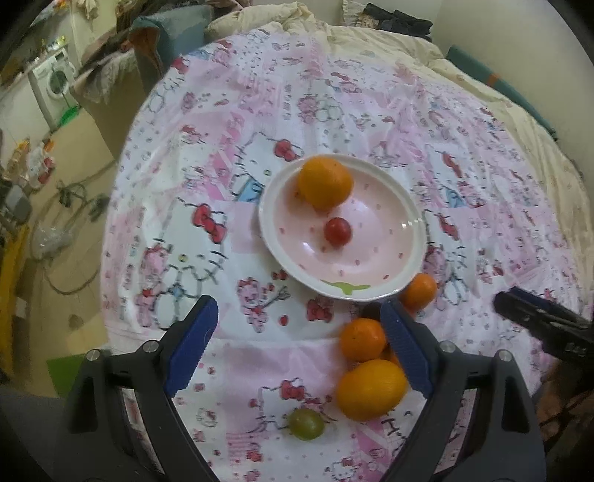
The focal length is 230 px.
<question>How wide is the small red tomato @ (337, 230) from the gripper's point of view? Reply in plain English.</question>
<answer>The real width of the small red tomato @ (337, 230) is roughly 0.030 m.</answer>
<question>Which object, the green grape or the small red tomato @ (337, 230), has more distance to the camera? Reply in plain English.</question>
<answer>Of the two, the green grape and the small red tomato @ (337, 230), the farther is the small red tomato.</answer>
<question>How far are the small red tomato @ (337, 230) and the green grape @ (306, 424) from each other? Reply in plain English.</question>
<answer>The distance from the small red tomato @ (337, 230) to the green grape @ (306, 424) is 0.194 m.</answer>
